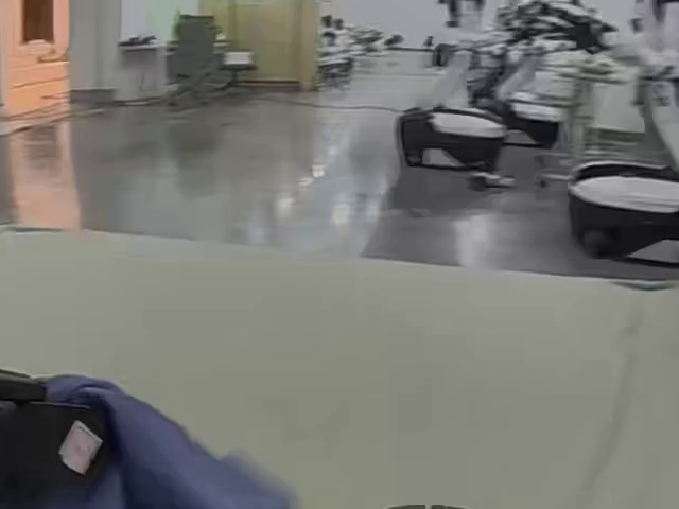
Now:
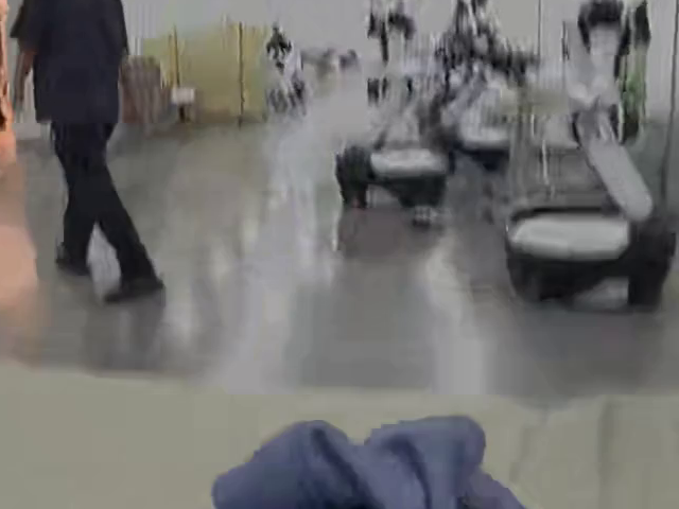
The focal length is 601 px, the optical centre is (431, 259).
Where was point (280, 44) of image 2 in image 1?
[332, 19]
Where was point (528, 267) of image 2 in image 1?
[589, 222]
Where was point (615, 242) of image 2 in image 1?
[676, 200]
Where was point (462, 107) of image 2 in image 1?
[517, 84]
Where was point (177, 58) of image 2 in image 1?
[234, 22]
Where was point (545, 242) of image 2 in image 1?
[610, 194]
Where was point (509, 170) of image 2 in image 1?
[562, 144]
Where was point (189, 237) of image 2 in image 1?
[250, 184]
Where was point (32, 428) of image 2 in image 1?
[151, 280]
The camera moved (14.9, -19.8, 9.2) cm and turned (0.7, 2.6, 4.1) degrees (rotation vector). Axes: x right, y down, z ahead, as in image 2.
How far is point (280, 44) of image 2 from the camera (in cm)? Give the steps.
Same point in image 1: (332, 19)
Lens distortion: too large to triangulate
Depth ≈ 704.5 cm
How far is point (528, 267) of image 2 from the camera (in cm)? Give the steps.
Same point in image 1: (589, 222)
Lens distortion: small
Corrected for the turn = (589, 222) rotated by (-0.7, -2.6, -4.1) degrees = (557, 220)
Shift in y = 220 − 267 = -47 px
Pixels from centre = 220 − 259 = -39 px
Depth = (focal length × move down − pixels from centre × move ahead) ÷ shift = (601 × (-19.8) − (-39) × 9.2) ÷ (-47) = (-11899.8 − (-358.8)) ÷ (-47) = -11541 ÷ (-47) = 245.6 cm
